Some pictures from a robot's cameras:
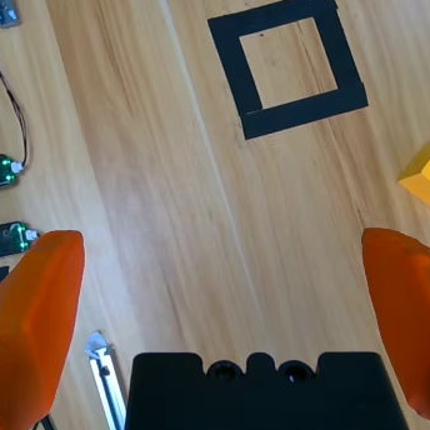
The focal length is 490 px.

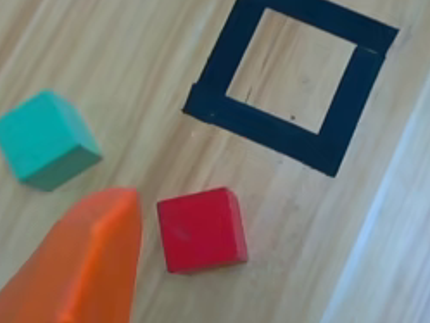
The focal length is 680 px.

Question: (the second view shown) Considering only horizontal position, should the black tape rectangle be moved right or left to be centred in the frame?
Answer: left

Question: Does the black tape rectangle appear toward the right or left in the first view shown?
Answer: right

